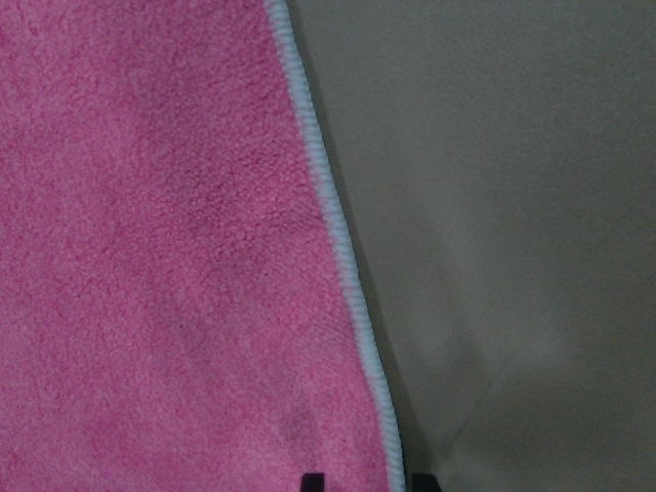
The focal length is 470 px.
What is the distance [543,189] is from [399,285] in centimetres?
5.0

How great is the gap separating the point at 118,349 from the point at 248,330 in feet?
0.200

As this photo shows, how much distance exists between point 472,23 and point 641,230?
0.073m

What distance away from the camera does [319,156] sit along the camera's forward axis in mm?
151

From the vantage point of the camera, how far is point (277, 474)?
172 millimetres

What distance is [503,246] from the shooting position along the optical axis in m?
0.138

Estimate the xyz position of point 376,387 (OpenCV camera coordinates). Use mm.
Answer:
(16, 47, 155)

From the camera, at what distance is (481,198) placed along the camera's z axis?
0.452 feet

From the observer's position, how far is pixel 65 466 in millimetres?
210

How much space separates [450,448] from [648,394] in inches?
2.34

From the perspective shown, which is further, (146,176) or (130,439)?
(130,439)

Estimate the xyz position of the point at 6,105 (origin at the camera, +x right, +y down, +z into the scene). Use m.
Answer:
(-0.130, -0.056, 0.190)

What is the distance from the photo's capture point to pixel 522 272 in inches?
5.40

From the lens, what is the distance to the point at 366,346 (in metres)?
0.154

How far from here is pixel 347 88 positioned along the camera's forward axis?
0.477ft

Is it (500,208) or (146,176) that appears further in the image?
(146,176)

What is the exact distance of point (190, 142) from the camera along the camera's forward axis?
165 millimetres

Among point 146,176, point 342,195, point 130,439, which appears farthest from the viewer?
point 130,439

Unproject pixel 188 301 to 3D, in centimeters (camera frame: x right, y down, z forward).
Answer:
(-5.2, 2.1, 17.4)

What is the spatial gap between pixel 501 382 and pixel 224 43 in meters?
0.139

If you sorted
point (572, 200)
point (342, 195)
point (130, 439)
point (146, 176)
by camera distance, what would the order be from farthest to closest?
point (130, 439), point (146, 176), point (342, 195), point (572, 200)

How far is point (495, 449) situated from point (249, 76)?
143 mm
